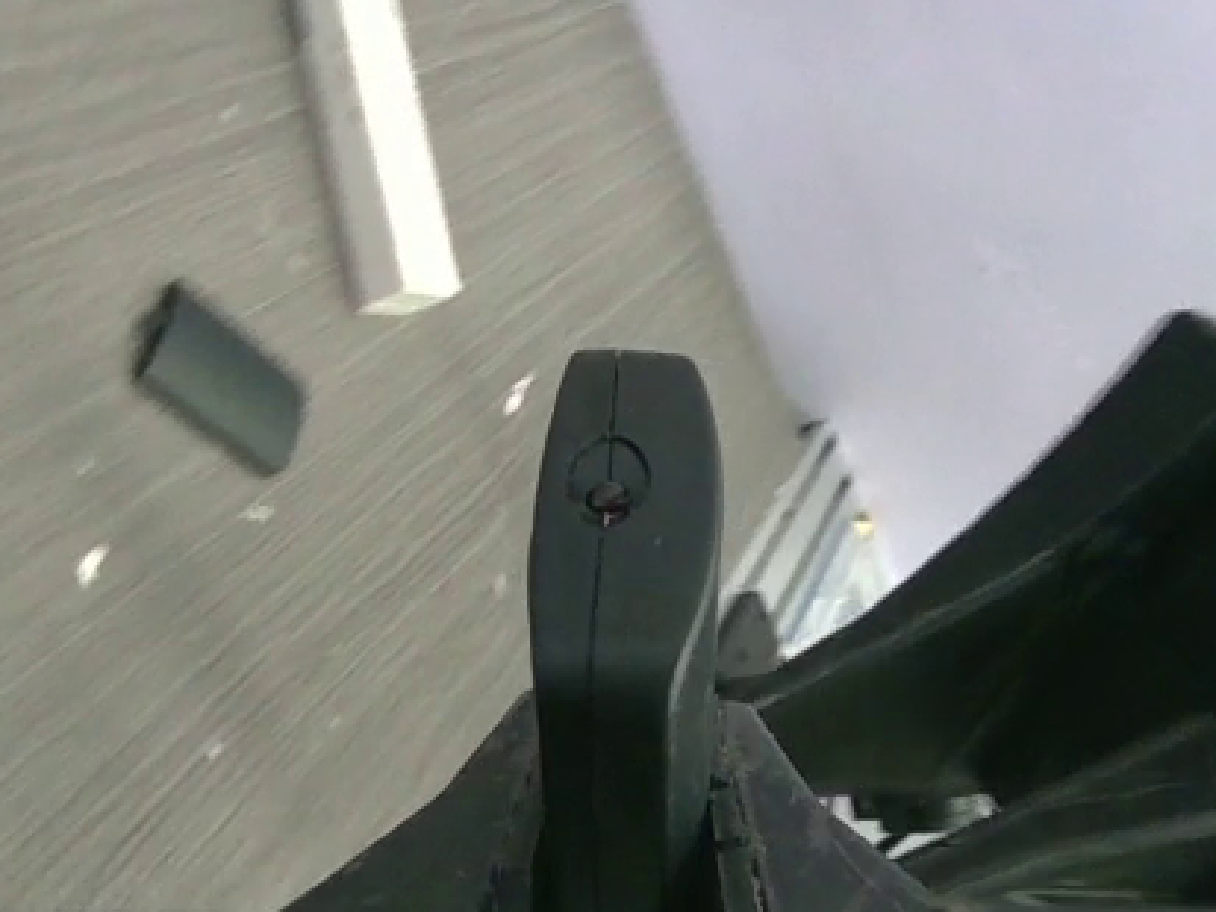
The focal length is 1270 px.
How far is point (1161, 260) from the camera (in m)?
0.734
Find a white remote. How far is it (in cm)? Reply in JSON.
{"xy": [369, 98], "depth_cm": 45.1}
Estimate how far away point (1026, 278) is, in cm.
76.1
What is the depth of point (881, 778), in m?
0.237
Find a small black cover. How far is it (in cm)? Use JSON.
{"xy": [213, 378], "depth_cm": 38.4}
